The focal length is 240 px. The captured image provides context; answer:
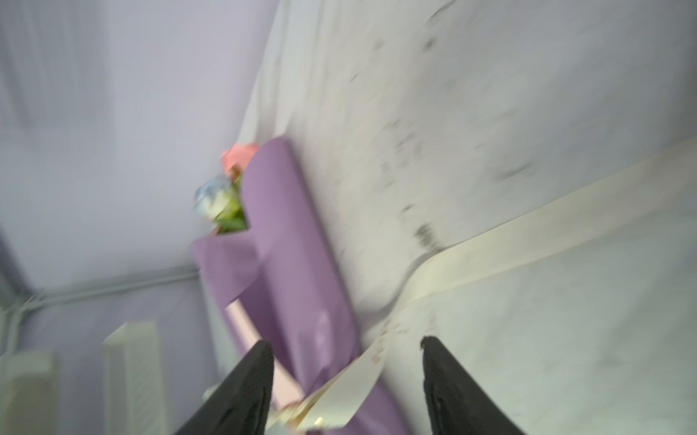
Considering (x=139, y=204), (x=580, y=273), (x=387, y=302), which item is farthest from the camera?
(x=139, y=204)

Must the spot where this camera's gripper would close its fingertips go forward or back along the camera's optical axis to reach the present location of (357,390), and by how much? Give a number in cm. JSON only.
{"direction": "forward", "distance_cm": 9.1}

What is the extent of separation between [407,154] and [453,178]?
45mm

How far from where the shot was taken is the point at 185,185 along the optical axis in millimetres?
554

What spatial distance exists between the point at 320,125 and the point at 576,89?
0.23 metres

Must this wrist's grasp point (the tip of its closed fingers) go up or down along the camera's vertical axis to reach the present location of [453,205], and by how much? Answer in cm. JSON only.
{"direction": "up", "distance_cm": 5.4}

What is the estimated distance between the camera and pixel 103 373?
59.4 cm

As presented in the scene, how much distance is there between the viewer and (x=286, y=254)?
0.805 ft

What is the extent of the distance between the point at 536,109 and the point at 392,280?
0.512 ft

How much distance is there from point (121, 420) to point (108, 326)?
22.7 cm

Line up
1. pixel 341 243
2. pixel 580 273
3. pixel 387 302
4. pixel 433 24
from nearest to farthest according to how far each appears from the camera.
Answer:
pixel 580 273 < pixel 433 24 < pixel 387 302 < pixel 341 243

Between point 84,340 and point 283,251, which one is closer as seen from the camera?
point 283,251

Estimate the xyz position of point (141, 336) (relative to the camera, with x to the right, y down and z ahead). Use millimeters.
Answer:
(-473, 276, 569)

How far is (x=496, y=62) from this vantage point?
0.16 meters

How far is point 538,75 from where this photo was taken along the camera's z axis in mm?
141

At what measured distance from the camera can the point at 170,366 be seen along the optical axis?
0.67 m

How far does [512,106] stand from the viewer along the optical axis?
151 millimetres

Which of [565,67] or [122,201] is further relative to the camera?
[122,201]

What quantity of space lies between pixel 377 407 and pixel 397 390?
0.03 meters

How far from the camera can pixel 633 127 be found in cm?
11.6

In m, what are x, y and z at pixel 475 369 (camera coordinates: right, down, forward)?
(0.094, 0.106, 0.174)

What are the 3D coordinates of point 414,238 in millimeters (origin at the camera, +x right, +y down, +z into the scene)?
(59, 22, 206)

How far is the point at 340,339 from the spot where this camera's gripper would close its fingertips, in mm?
149

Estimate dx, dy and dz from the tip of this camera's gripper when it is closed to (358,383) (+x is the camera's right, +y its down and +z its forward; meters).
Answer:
(0.012, 0.075, 0.095)

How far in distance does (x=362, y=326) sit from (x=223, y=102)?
0.43m

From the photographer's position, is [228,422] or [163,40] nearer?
[228,422]

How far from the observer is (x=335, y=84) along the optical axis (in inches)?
10.68
